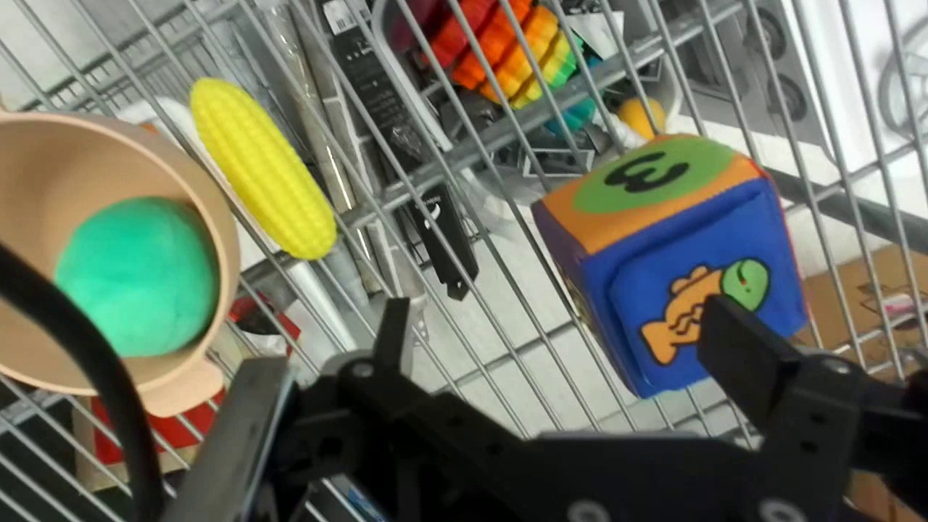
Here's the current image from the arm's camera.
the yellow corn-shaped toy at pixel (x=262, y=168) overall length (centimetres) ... 9.1
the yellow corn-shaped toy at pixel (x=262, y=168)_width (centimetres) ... 3.1
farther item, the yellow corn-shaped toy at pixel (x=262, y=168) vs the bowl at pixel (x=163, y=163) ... yellow corn-shaped toy
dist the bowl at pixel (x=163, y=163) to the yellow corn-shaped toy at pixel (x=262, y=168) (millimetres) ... 40
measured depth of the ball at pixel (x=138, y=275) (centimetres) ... 20.6
